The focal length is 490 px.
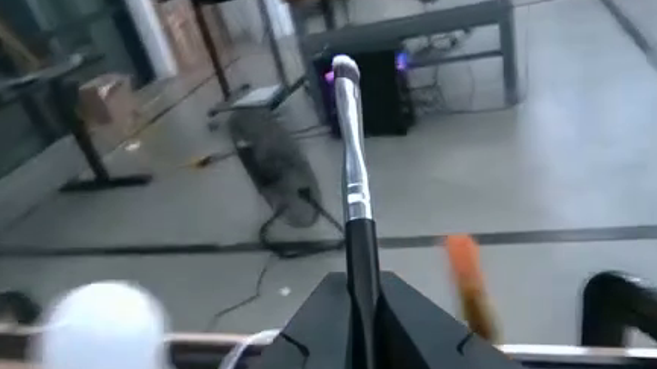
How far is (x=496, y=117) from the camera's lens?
2.641 meters

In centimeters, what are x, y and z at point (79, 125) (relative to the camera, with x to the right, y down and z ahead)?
(-149.3, -35.4, 292.0)

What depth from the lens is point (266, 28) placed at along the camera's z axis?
10.972 feet

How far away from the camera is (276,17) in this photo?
3.330 m

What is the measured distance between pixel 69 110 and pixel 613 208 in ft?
9.253

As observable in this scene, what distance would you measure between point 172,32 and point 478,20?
316.4cm

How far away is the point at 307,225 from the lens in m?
1.976

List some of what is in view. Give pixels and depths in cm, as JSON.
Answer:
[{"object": "thin brush", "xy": [351, 160], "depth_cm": 11.2}]

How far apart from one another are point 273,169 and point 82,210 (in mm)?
1584

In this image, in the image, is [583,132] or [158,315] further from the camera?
[583,132]

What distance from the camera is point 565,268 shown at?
1.575 m

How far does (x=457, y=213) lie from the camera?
1.970 meters

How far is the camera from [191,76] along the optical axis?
473.9 centimetres

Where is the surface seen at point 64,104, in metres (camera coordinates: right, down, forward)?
(-1.537, -0.467, 2.834)

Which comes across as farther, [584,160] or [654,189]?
[584,160]

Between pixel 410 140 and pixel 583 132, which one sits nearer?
pixel 583 132

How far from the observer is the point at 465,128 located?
103.19 inches

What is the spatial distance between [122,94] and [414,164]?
8.194 ft
